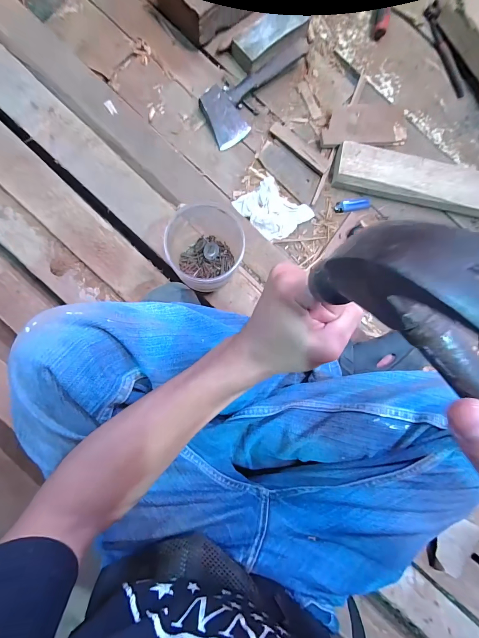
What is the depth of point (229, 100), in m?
0.608
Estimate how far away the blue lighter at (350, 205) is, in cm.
64.9
